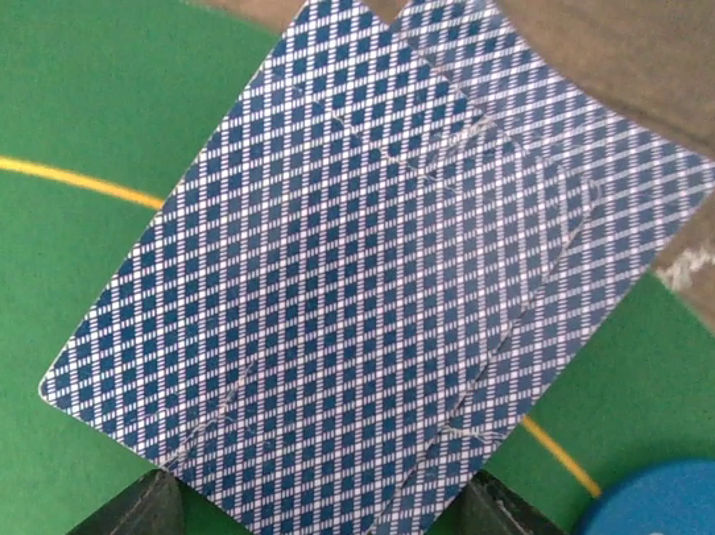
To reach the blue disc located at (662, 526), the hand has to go right.
